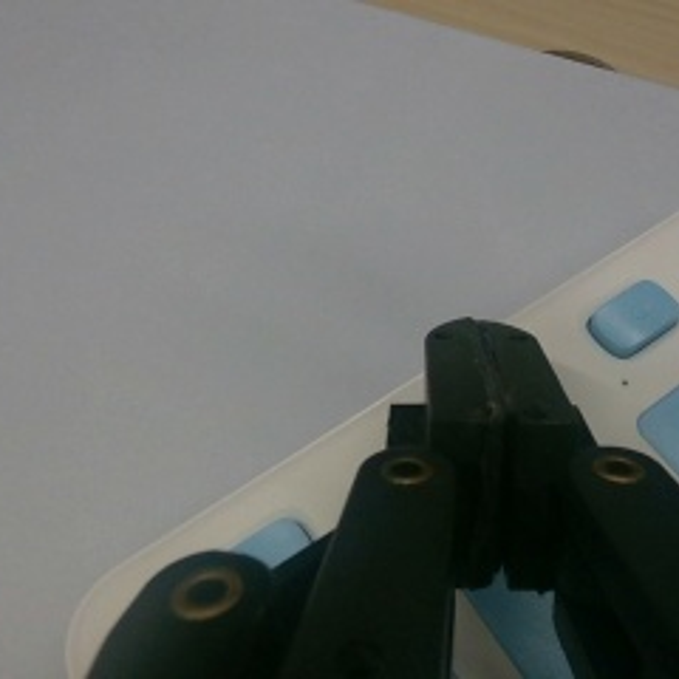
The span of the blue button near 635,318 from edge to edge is 1 cm.
